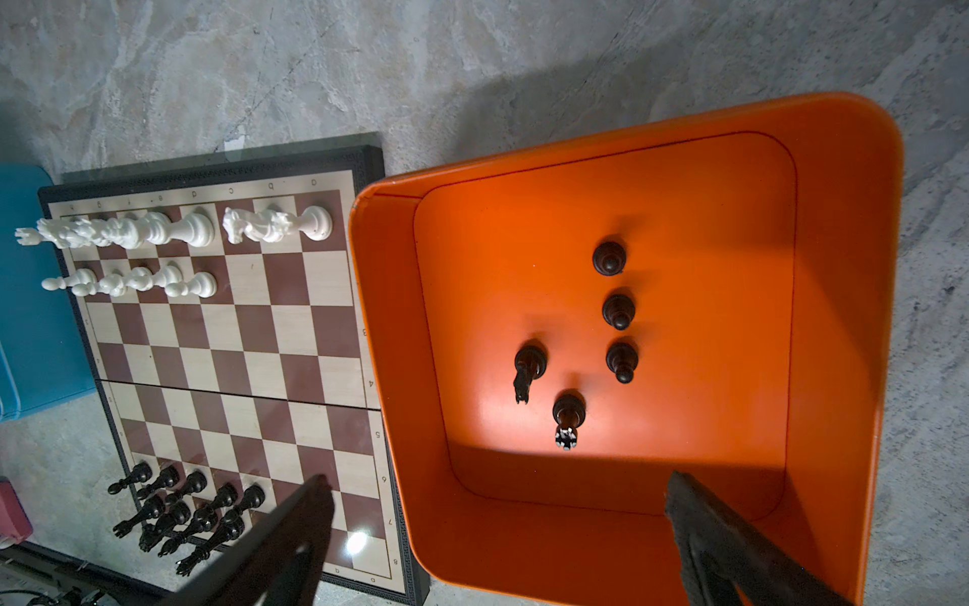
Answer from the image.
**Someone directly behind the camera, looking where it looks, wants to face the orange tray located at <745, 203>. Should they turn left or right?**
right

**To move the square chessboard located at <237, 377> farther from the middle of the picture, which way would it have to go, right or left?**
left

